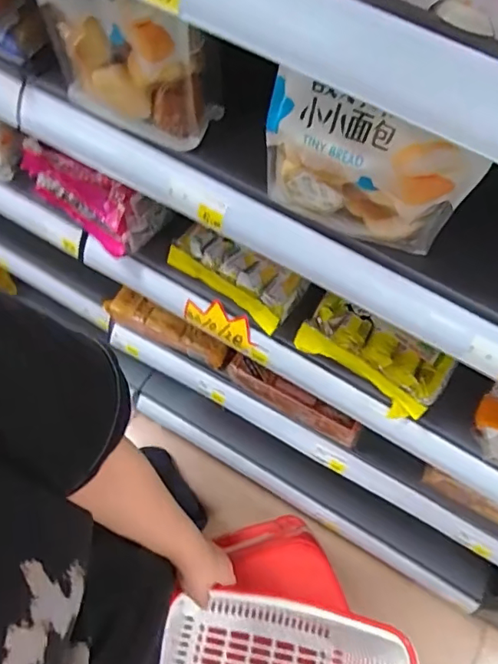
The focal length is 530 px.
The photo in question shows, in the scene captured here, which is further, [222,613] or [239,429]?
[239,429]

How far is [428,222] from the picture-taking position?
1.279 ft

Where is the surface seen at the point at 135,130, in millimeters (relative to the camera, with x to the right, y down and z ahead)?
(-105, -186, 478)

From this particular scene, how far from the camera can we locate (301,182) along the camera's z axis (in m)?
0.41

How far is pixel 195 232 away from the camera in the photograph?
677 mm

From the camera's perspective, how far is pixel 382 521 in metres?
1.22

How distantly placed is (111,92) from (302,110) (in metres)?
0.22

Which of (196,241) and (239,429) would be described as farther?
(239,429)

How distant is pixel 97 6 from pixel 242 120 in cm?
17.2

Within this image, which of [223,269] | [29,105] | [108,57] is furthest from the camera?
[223,269]

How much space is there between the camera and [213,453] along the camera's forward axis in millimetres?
1340

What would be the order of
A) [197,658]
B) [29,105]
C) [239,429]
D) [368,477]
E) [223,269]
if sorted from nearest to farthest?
[29,105], [223,269], [197,658], [368,477], [239,429]

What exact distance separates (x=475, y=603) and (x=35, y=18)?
1.33 m

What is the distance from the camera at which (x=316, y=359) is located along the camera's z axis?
0.65 metres

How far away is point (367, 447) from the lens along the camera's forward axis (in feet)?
2.86

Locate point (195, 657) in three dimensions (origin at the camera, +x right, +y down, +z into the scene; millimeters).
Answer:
(-79, 482, 808)

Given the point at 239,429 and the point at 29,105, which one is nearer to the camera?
the point at 29,105

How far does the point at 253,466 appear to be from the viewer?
1.29m

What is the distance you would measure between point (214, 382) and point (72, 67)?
0.58 m

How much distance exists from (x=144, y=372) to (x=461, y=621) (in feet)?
3.16

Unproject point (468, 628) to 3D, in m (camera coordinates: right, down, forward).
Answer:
(0.522, 0.703, 1.283)

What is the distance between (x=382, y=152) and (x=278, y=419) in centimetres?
64.8

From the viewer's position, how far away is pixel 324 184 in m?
0.39
